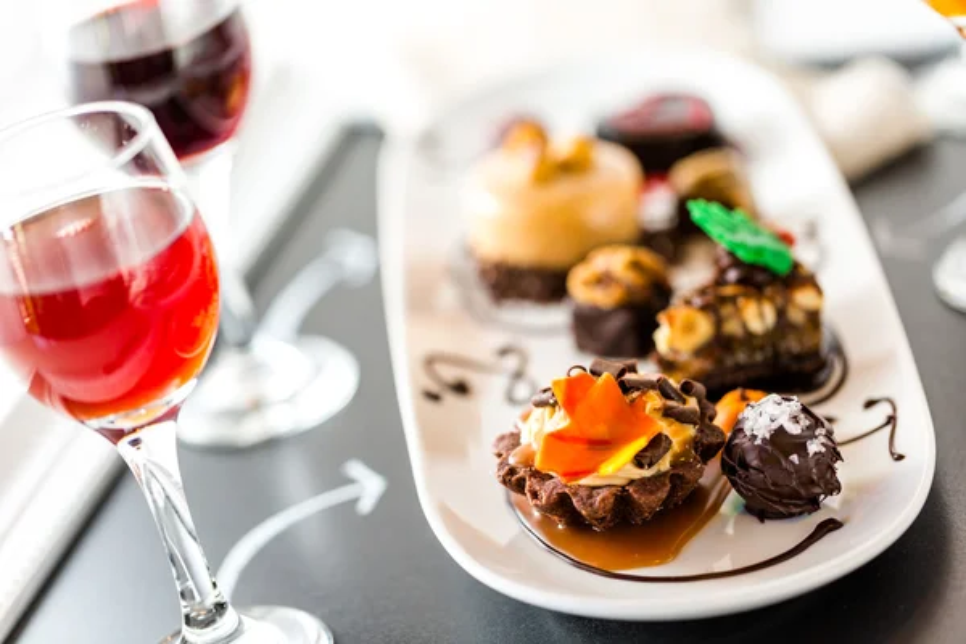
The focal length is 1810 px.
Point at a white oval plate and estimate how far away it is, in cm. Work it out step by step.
Position in the image: (549, 351)
Opposite edges: (390, 144), (883, 549)
Span in pixels = sqrt((883 - 390)^2 + (549 - 144)^2) = 638 px
Physical span ≈ 22.7 cm
Distance from the camera = focal length * physical span / span in pixels = 1810 * 22.7 / 638 = 64.4 cm
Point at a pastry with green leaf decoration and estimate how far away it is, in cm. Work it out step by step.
Position in the image: (746, 313)
Opposite edges: (733, 211), (754, 387)
Span in pixels = sqrt((754 - 733)^2 + (387 - 211)^2) = 177 px
Physical span ≈ 6.0 cm
Distance from the camera = focal length * physical span / span in pixels = 1810 * 6.0 / 177 = 61.4 cm
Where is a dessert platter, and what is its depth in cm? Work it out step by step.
Position in the image: (644, 342)
Opposite edges: (485, 90), (804, 588)
Span in pixels = sqrt((804 - 485)^2 + (588 - 90)^2) = 591 px
Physical span ≈ 20.3 cm
Distance from the camera = focal length * physical span / span in pixels = 1810 * 20.3 / 591 = 62.2 cm
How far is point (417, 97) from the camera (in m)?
0.872
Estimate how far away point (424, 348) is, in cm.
67.1
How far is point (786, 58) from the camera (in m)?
0.868
